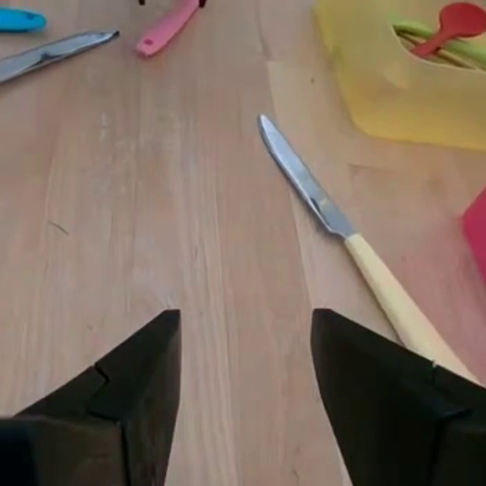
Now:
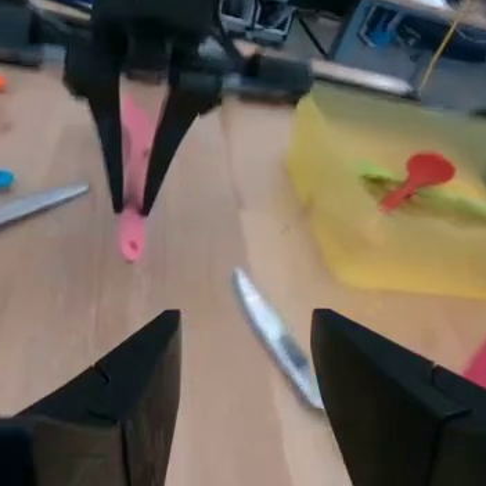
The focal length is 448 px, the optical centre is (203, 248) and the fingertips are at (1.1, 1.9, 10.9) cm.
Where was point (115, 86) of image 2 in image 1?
out of view
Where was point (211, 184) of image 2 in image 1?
[240, 34]
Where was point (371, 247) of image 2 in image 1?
[395, 95]
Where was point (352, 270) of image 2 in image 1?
[373, 121]
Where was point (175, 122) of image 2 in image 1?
out of view
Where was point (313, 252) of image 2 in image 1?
[337, 103]
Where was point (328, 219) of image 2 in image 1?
[353, 69]
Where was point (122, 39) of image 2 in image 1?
out of view
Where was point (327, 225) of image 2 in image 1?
[351, 75]
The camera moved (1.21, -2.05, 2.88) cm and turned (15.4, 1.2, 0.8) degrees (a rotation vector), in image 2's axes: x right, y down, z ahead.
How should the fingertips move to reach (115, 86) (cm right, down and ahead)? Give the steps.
Same point in image 1: out of view, so can't triangulate
Depth by eye ≈ 23.1 cm
Right of the camera = (x − centre x) × depth ÷ focal length = (115 − 203) × 23.1 ÷ 448 = -4.5 cm
Down from the camera = (y − centre y) × depth ÷ focal length = (86 − 248) × 23.1 ÷ 448 = -8.4 cm
Offset = (right, down, depth) − fingertips = (-4.5, -8.4, 23.1) − (1.1, 1.9, 10.9) = (-5.6, -10.3, 12.2) cm
Between the fingers? no
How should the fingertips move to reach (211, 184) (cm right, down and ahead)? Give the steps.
Same point in image 1: (240, 34)
Lens distortion: small, but the parallax is too slight for a reliable depth
Depth by eye ≈ 35.5 cm
Right of the camera = (x − centre x) × depth ÷ focal length = (211 − 203) × 35.5 ÷ 448 = 0.6 cm
Down from the camera = (y − centre y) × depth ÷ focal length = (184 − 248) × 35.5 ÷ 448 = -5.1 cm
Offset = (right, down, depth) − fingertips = (0.6, -5.1, 35.5) − (1.1, 1.9, 10.9) = (-0.5, -7.0, 24.6) cm
Between the fingers? no
